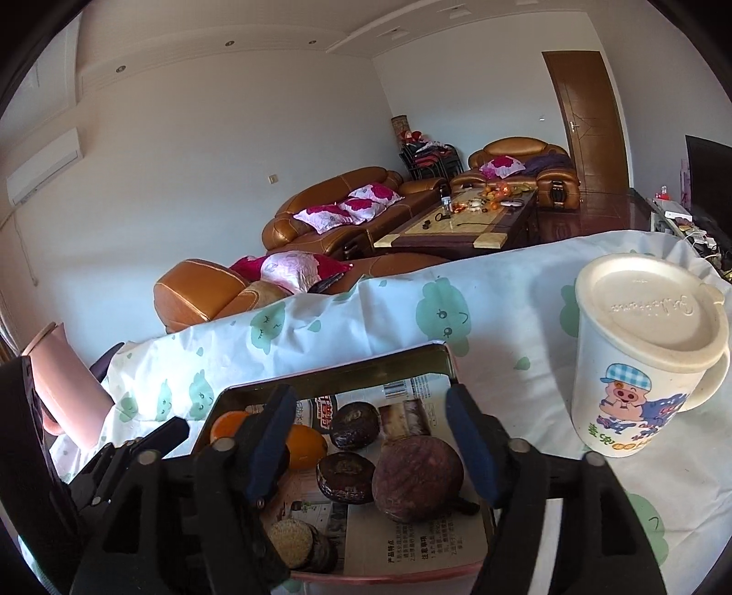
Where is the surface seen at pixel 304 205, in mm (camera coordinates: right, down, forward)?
(-632, -1076, 2557)

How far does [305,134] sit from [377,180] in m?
1.04

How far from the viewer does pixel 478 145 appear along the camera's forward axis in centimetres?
330.9

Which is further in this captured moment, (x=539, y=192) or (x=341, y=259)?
(x=539, y=192)

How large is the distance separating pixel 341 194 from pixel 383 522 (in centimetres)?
303.8

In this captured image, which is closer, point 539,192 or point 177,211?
point 177,211

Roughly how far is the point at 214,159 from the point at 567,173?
11.620 feet

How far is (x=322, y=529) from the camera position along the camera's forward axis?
5.44 inches

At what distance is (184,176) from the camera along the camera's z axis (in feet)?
6.12

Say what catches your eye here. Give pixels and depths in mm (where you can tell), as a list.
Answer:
- white lidded mug [640,361]
- big purple fruit [416,476]: 113 mm
- orange [304,439]: 176 mm
- pink jug [59,380]

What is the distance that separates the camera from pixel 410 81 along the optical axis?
125.15 inches

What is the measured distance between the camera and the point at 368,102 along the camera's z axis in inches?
130.26

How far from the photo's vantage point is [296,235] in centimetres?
237.5

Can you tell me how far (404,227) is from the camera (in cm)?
176.0

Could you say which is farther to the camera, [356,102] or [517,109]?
[356,102]

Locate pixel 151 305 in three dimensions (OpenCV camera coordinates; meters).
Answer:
(-1.828, -0.078, 1.833)

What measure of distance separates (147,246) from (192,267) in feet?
3.72

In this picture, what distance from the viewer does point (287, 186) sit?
2673 millimetres
